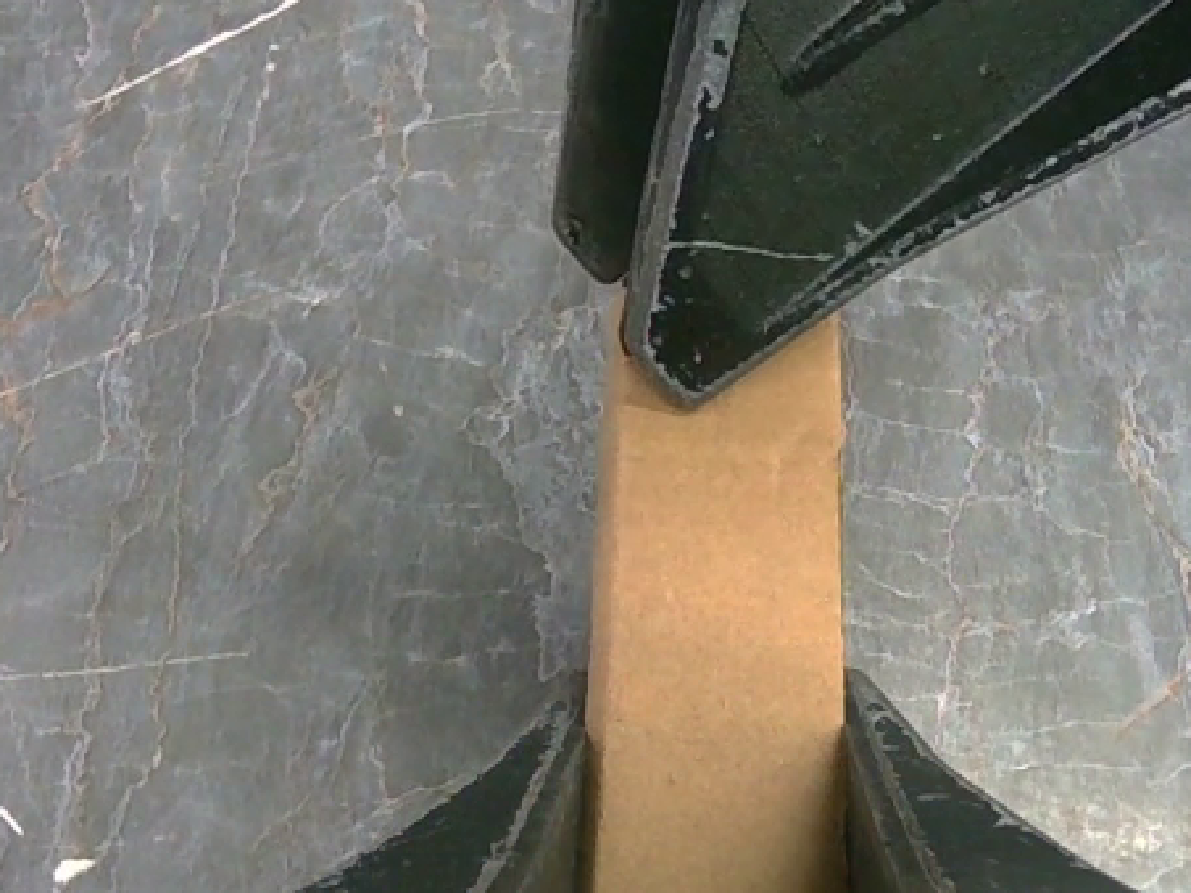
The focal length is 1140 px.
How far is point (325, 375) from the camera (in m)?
0.278
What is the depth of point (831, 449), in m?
0.131
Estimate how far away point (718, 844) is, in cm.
11.3
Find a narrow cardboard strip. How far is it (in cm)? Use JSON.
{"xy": [718, 651], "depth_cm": 12.1}
